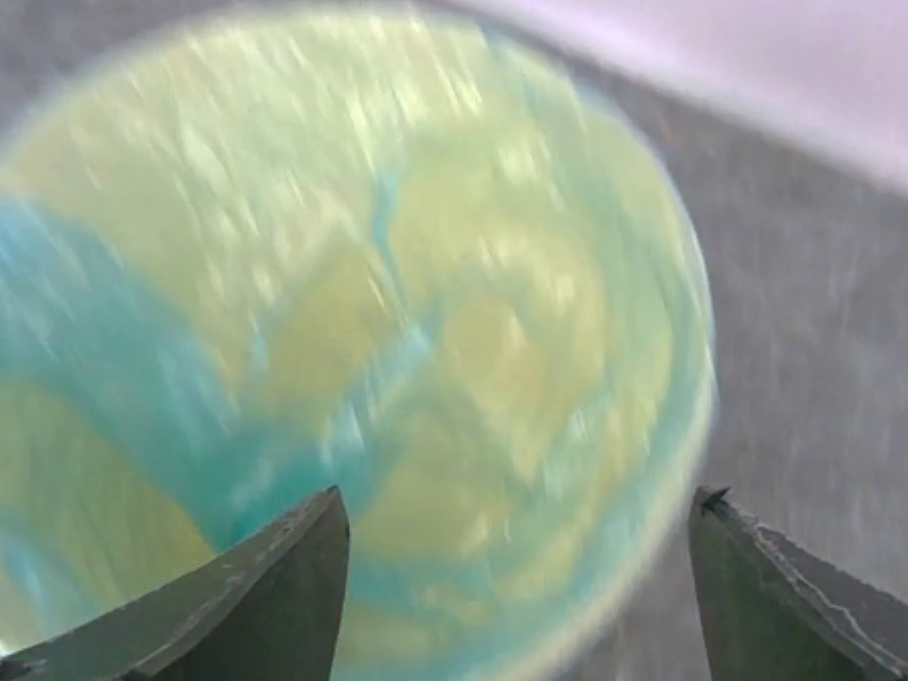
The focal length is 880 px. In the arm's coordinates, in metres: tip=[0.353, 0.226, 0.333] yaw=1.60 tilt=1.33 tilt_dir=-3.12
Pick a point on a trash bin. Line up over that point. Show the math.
Trash bin: pixel (311, 263)
Going straight down, the gripper lands at: (510, 625)
Error right in the image ≈ -0.069 m
Error up in the image ≈ 0.125 m
Image right, in the arm's axes = (cos(yaw), sin(yaw)) = (cos(1.60), sin(1.60)) = (-0.029, 1.000)
Image up, in the arm's axes = (-sin(yaw), cos(yaw)) = (-1.000, -0.029)
Move = error right × image right + error up × image up = -0.069 × (-0.029, 1.000) + 0.125 × (-1.000, -0.029) = (-0.123, -0.073) m
Goal = tip + move = (0.353, 0.226) + (-0.123, -0.073) = (0.230, 0.153) m
Length of the move = √((-0.123)² + (-0.073)²) = 0.143 m
Lined up to begin with (within 0.02 m)? 0.143 ≥ 0.02, so no
